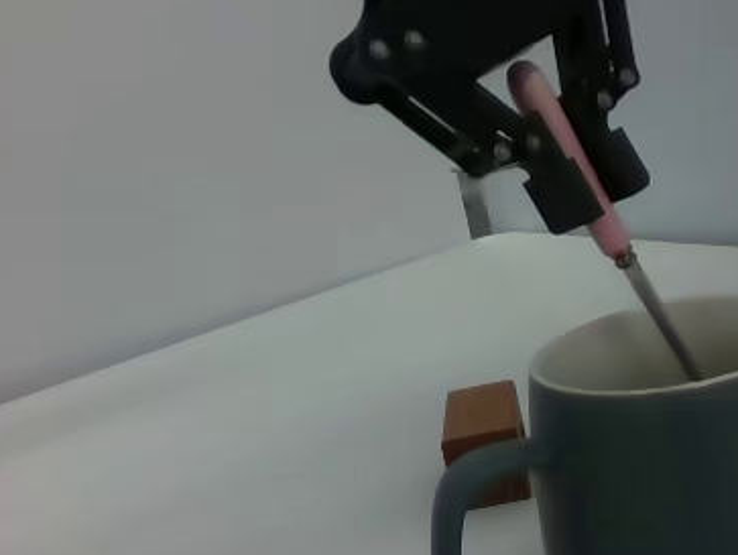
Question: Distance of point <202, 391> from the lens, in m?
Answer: 0.754 meters.

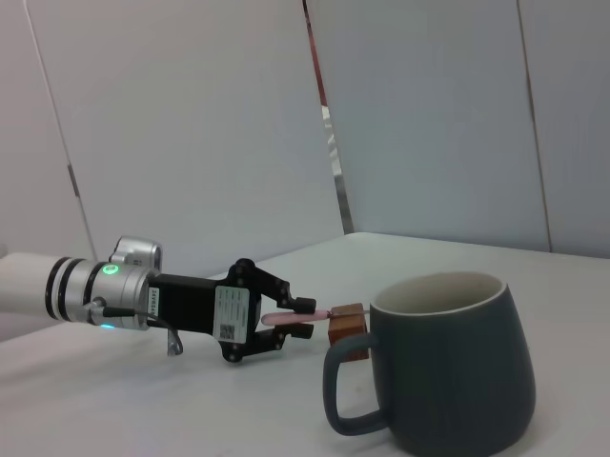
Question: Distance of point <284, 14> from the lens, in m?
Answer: 0.923 meters.

